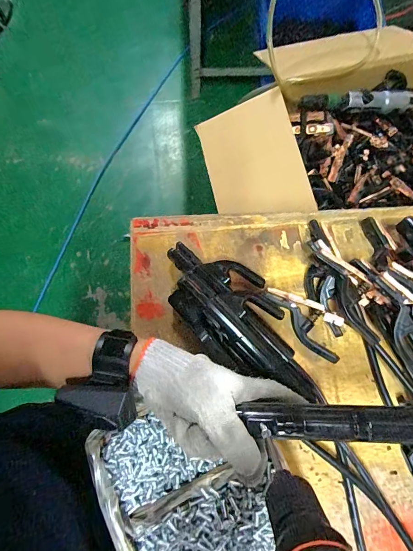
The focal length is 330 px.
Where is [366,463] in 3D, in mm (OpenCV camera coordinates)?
(186, 218, 374)

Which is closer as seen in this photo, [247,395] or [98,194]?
[247,395]

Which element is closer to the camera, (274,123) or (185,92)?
(274,123)

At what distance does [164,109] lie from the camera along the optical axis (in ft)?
4.863

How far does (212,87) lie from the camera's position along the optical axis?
1443 mm

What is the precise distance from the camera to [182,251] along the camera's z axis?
410 millimetres

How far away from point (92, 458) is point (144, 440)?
52 millimetres

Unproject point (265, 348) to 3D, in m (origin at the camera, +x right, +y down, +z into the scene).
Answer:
(0.066, 0.082, 0.366)

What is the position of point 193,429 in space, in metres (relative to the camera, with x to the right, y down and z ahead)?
(-0.011, 0.132, 0.276)

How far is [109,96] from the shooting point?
1640 mm

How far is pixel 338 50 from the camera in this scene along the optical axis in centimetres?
66.4

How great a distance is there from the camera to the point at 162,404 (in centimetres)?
29.7

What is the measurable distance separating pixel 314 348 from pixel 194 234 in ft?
0.691

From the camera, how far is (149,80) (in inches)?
60.01

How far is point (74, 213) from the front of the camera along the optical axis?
1.336 m

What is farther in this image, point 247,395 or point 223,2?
point 223,2

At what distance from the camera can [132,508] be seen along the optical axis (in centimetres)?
32.1

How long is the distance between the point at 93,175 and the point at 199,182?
1.463 feet

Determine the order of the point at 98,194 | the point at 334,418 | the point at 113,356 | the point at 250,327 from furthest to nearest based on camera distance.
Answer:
the point at 98,194 > the point at 250,327 > the point at 113,356 > the point at 334,418

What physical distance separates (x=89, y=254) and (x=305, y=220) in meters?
1.032

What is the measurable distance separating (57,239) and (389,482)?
4.329 ft

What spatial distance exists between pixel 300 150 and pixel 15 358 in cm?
65.5

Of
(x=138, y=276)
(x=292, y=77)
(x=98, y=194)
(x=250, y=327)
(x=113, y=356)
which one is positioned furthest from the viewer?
(x=98, y=194)
